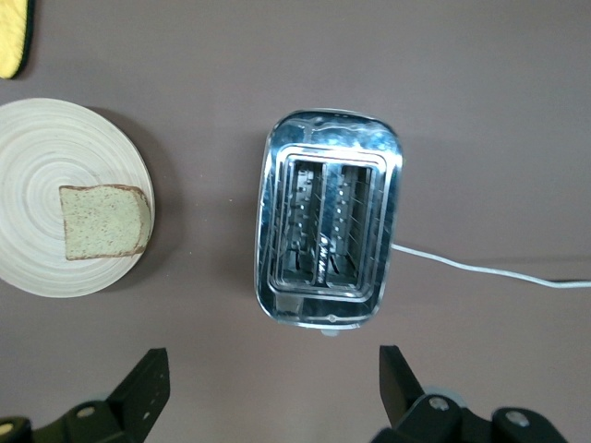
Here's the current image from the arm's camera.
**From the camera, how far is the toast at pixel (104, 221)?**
54.0cm

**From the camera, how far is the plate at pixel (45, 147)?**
54.3cm

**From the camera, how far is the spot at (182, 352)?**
61.6cm

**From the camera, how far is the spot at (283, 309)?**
42.1cm

